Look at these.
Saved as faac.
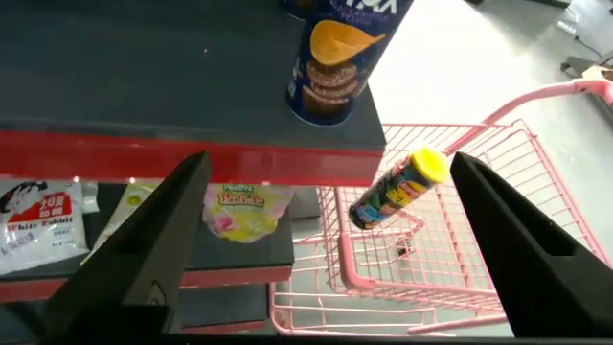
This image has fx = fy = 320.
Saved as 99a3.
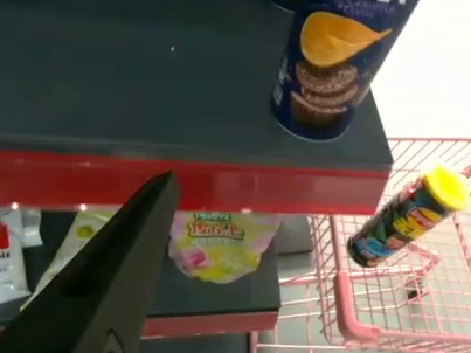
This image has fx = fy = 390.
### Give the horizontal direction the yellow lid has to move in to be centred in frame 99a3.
Left.

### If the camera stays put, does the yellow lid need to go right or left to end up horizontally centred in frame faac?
Left.

